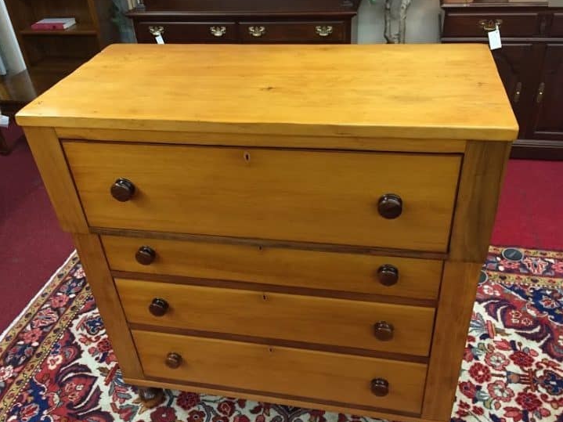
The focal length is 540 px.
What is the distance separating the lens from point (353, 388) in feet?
4.51

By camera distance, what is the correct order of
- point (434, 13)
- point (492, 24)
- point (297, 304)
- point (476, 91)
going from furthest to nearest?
point (434, 13), point (492, 24), point (297, 304), point (476, 91)

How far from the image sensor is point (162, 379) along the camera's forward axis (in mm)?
1512

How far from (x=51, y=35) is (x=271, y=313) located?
2.72m

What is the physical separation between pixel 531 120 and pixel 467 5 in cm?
66

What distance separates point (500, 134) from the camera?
0.91 metres

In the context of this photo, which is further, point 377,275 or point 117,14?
point 117,14

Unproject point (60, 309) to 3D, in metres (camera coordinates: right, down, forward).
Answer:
(-0.81, 0.36, 1.96)

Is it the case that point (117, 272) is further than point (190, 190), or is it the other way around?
point (117, 272)

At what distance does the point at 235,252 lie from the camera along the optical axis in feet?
3.91

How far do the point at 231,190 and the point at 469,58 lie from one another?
0.60m

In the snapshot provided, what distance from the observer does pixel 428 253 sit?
3.58 ft

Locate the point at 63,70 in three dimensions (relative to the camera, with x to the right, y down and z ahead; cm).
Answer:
(-130, -84, 319)

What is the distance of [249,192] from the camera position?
3.55 feet

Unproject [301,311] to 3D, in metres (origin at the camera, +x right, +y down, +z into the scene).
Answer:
(0.05, 0.23, 1.26)

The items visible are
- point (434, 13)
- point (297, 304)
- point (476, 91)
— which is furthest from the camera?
point (434, 13)

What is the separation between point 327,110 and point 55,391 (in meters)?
1.26

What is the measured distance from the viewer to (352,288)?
1191 mm

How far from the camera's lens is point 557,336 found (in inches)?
68.9

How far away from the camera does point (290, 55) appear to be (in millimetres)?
1272

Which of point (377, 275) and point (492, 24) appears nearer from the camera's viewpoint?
point (377, 275)

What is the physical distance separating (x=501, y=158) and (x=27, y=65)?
3.13 m

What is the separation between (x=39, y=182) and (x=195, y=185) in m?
1.94
